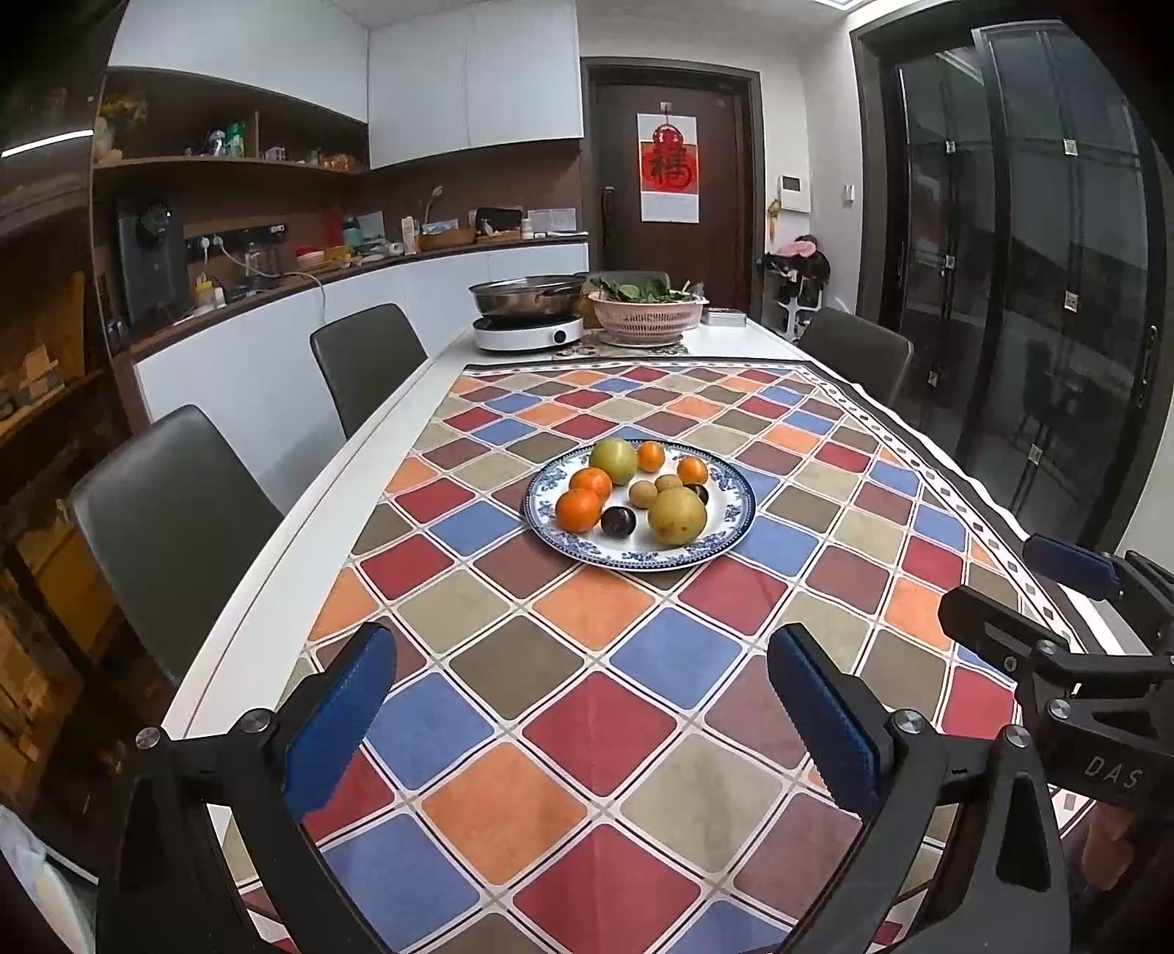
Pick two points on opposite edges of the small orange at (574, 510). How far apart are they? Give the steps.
Physical span ≈ 3.9 cm
Opposite edges: (555, 510), (601, 510)
Apparent span = 601 - 555 = 46 px
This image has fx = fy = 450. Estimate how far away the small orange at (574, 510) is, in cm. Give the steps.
Distance from the camera = focal length × physical span / apparent span = 450 × 3.9 / 46 = 38.2 cm
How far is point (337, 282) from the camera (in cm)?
125.8
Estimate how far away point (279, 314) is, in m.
0.976
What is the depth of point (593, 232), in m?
2.045
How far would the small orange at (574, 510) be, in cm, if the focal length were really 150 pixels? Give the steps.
Distance from the camera = focal length × physical span / apparent span = 150 × 3.9 / 46 = 12.7 cm
